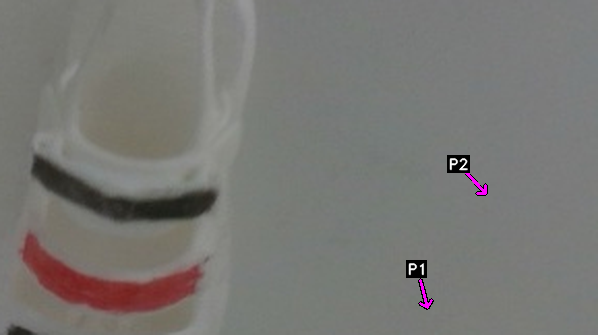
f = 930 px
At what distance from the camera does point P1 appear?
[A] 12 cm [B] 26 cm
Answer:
[B] 26 cm
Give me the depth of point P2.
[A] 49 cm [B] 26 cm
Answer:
[B] 26 cm
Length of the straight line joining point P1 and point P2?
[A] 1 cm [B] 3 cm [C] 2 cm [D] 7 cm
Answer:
[B] 3 cm
